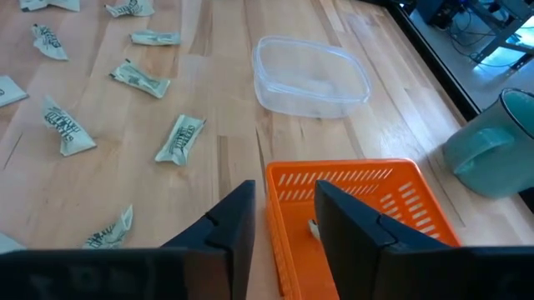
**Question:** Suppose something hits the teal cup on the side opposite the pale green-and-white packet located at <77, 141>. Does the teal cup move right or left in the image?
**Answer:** left

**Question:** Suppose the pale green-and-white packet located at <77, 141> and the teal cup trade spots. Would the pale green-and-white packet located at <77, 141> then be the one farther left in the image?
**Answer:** no

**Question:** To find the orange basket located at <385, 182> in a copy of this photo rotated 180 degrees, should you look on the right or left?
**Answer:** left

